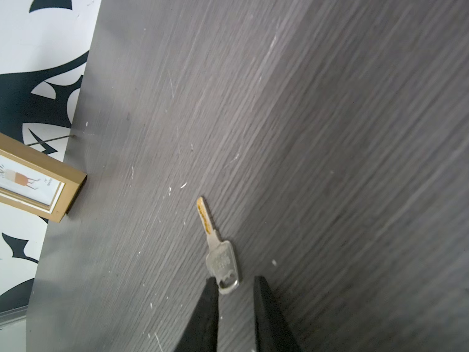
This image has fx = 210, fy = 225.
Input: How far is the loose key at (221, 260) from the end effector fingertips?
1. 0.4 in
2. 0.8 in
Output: 2. 0.8 in
